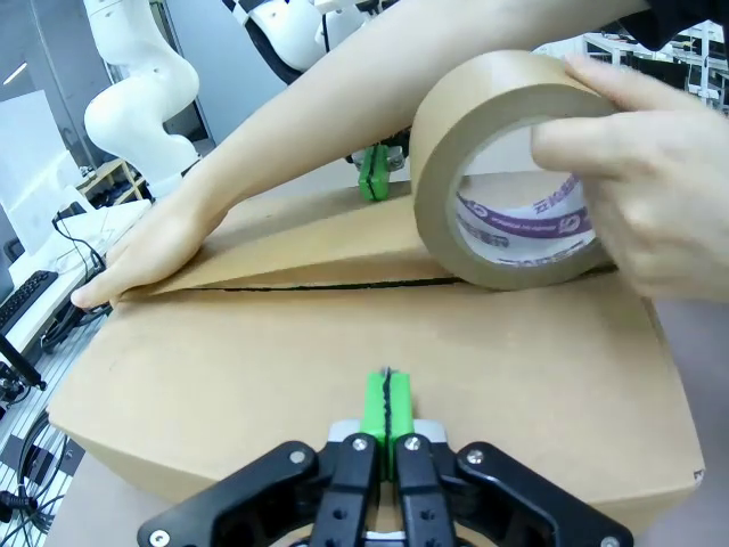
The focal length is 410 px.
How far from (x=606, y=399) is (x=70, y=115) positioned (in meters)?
3.55

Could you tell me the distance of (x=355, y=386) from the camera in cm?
17.2

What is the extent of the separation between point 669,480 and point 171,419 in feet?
0.72

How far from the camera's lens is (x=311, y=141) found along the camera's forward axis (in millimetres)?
237

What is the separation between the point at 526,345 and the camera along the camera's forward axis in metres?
0.17

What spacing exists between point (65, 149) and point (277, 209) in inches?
49.62

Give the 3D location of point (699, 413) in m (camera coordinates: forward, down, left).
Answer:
(0.207, 0.092, -0.237)

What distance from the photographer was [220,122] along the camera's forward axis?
12.163 ft

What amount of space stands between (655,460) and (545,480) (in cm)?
7.1

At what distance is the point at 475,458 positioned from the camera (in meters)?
0.10

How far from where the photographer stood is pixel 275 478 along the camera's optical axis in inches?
3.58

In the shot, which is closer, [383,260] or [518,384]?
[518,384]

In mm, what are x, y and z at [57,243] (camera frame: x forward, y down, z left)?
(933, -115, 887)

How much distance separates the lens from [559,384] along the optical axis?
152mm

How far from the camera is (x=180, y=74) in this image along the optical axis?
617mm

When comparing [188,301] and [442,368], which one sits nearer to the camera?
[442,368]

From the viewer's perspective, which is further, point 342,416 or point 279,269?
point 279,269
